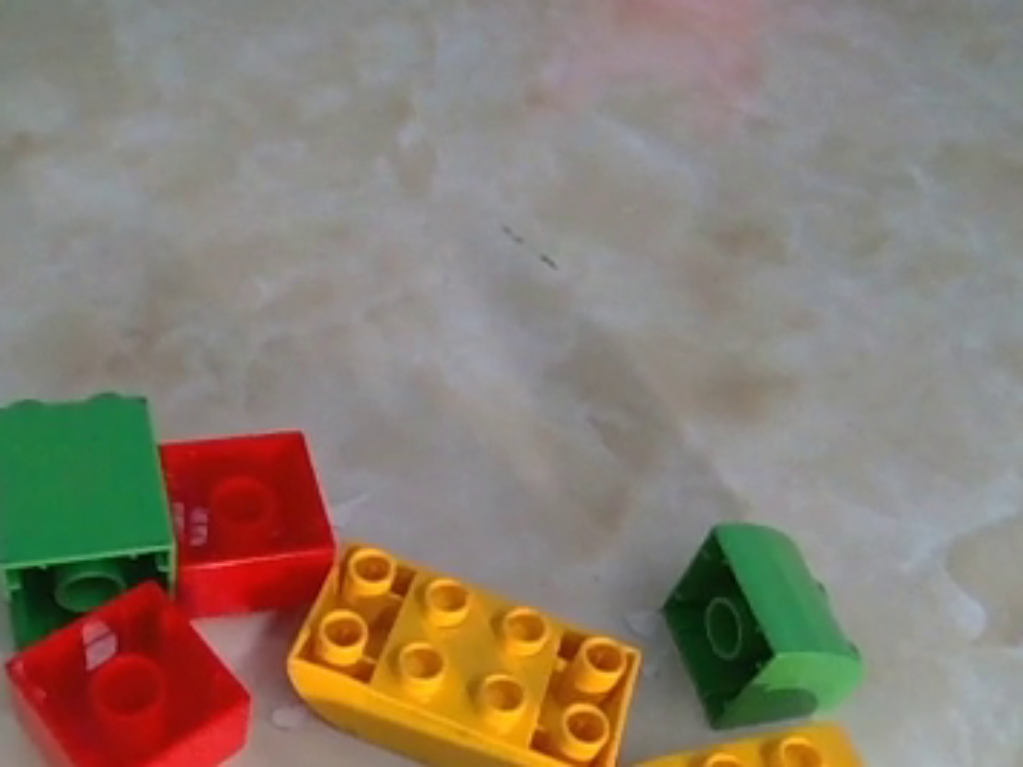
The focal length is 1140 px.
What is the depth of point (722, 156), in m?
0.371
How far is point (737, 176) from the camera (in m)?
0.365
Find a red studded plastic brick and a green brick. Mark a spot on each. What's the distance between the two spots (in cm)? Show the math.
Red studded plastic brick: pixel (133, 708), depth ≈ 19.9 cm
Green brick: pixel (76, 469), depth ≈ 21.4 cm
Gap in the image plane ≈ 4.5 cm
Depth gap = 21.4 - 19.9 = 1.5 cm
Total distance = sqrt(gap in the image plane^2 + depth gap^2) = sqrt(4.5^2 + 1.5^2) = 4.7 cm
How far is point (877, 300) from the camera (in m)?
0.336
